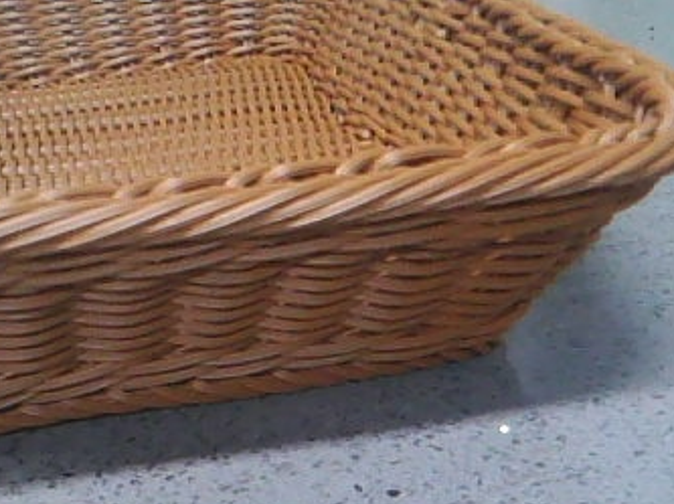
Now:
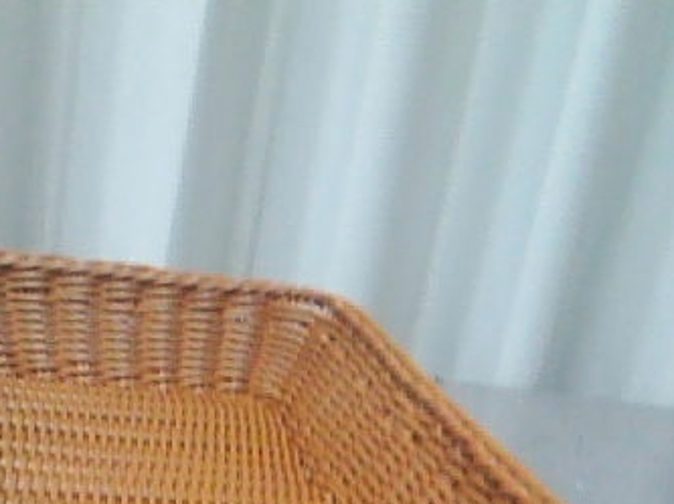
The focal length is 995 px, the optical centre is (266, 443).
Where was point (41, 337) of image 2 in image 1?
[23, 37]
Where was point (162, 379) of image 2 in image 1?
[166, 57]
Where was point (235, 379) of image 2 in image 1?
[246, 40]
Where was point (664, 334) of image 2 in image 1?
out of view
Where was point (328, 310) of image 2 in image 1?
out of view
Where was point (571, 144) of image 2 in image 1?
out of view
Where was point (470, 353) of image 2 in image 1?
out of view
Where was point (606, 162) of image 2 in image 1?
out of view
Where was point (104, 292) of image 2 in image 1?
out of view
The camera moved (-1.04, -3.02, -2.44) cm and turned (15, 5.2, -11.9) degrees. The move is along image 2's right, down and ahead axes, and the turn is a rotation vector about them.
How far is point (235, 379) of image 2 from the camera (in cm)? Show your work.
Same point in image 1: (246, 40)
Lens distortion: small
Without the rotation = (246, 40) rotated by (-15, -5.2, 11.9) degrees = (212, 313)
Disparity in y = 313 - 379 = -66 px
Pixels from centre = 313 - 443 = -130 px
Depth = (focal length · move down - pixels from centre · move ahead) / disparity = (995 · (-3.02) - (-130) · (-2.44)) / (-66) = (-3004.9 - 317.2) / (-66) = -3322.1 / (-66) = 50.3 cm
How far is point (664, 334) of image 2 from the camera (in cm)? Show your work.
Same point in image 1: out of view, so can't triangulate
Estimated depth ≈ 72.2 cm
